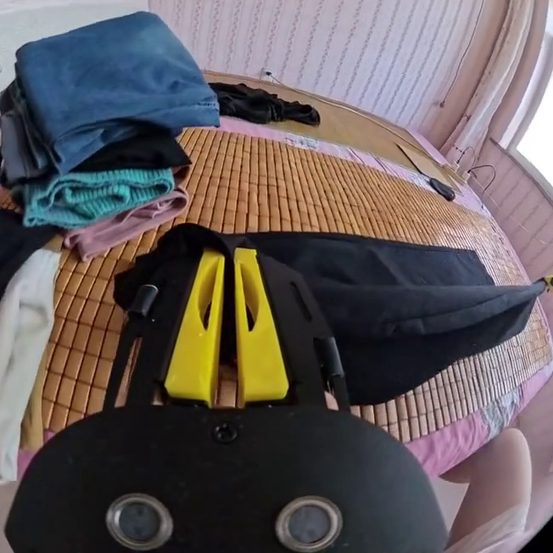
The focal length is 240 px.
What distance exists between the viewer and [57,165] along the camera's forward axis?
6.89 inches

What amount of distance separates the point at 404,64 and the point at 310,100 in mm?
904

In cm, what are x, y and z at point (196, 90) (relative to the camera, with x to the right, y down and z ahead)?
(-10.7, -26.8, 26.3)

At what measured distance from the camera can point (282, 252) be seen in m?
0.41

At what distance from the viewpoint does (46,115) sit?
0.13 meters

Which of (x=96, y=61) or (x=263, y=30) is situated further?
(x=263, y=30)

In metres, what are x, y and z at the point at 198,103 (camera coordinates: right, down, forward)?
(-0.103, -0.246, 0.269)

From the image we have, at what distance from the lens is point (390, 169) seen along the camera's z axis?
0.89 m

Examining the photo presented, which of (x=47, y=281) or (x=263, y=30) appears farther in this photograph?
(x=263, y=30)

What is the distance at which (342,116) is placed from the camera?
1.16 meters

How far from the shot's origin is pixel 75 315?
0.26 meters

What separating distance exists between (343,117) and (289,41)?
0.68 m

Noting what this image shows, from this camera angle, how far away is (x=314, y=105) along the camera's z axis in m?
1.16

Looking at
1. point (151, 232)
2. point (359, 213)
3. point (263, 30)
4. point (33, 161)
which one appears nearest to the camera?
point (33, 161)

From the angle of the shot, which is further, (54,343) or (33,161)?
(54,343)

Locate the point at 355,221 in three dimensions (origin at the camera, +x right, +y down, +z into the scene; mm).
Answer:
(205, -133, 586)

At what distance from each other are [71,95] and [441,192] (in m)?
1.29

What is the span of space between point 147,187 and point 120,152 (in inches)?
2.90

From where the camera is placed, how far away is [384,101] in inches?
57.14

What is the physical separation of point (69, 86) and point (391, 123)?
1.98m

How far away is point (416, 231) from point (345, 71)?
1423 millimetres

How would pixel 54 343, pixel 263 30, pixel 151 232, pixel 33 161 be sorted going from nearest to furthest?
pixel 33 161
pixel 54 343
pixel 151 232
pixel 263 30

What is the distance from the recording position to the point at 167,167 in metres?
0.31
